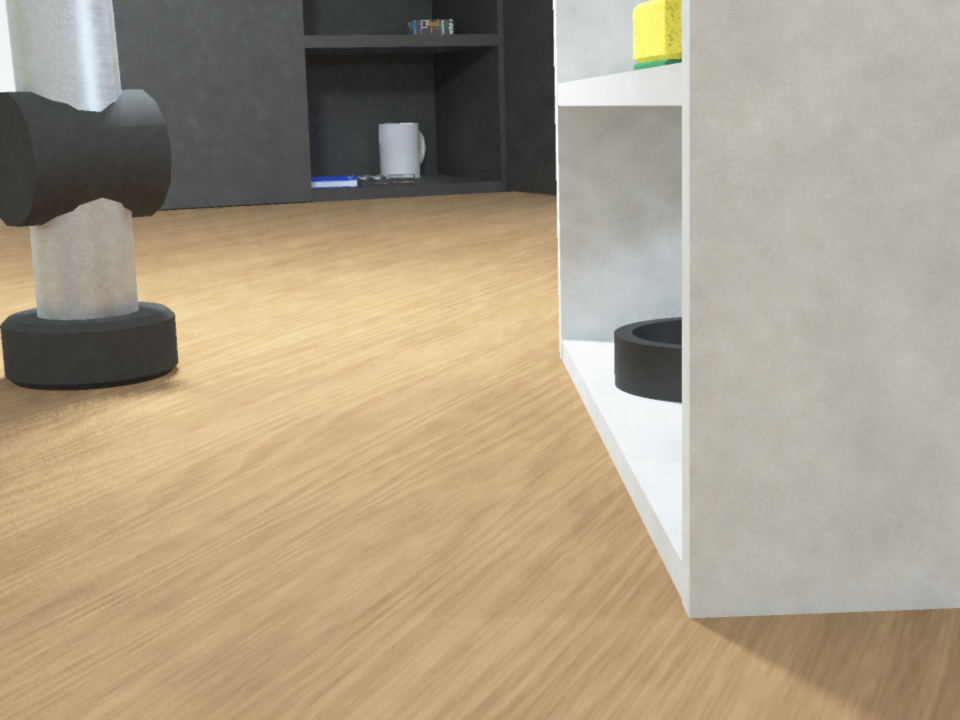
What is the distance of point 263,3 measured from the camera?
200.3 centimetres

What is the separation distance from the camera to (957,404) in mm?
370

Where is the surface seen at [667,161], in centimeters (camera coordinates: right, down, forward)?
(10.2, -10.7, 74.2)

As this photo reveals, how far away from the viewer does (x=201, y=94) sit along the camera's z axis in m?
1.991

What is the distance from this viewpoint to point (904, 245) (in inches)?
14.22

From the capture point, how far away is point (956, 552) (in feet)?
1.238

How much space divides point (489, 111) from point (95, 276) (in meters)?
1.557

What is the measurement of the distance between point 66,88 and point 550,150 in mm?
1411

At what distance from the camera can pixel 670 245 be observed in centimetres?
75.0

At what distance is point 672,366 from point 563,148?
0.626ft

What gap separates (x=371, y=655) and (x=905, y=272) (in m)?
0.173

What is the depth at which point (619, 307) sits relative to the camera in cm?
75.6

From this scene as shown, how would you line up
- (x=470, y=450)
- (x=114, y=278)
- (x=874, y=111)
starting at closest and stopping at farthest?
(x=874, y=111)
(x=470, y=450)
(x=114, y=278)

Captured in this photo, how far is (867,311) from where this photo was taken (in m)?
0.364

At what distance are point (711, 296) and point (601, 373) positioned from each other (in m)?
0.302

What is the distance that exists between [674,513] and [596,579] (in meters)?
0.041

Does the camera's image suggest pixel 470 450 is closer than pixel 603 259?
Yes

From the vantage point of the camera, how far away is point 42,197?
69.5cm

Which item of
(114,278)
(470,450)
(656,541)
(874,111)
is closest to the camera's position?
(874,111)

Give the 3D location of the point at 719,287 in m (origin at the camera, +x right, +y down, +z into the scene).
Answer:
(0.063, -0.019, 0.362)

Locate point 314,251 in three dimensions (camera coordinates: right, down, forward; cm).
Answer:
(-16.6, -10.9, 137.5)
